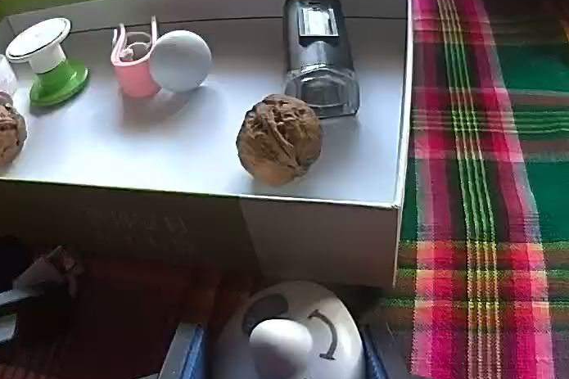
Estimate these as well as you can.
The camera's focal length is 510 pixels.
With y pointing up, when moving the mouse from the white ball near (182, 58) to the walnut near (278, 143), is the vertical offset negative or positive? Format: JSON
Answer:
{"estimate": "negative"}
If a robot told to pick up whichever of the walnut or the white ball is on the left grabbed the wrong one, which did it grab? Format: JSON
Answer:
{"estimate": "the walnut"}
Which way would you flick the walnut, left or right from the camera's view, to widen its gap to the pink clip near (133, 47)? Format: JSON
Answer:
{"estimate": "right"}
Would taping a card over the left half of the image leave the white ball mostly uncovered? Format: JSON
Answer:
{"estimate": "no"}
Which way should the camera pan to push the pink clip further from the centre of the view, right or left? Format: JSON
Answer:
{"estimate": "right"}
